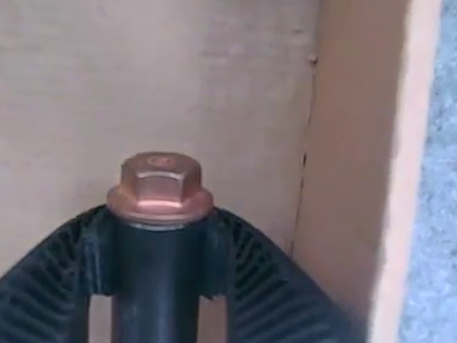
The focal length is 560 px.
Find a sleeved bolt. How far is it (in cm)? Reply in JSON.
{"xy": [156, 191], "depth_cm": 11.4}
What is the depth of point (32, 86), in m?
0.155
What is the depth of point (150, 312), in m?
0.114
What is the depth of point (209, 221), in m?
0.118
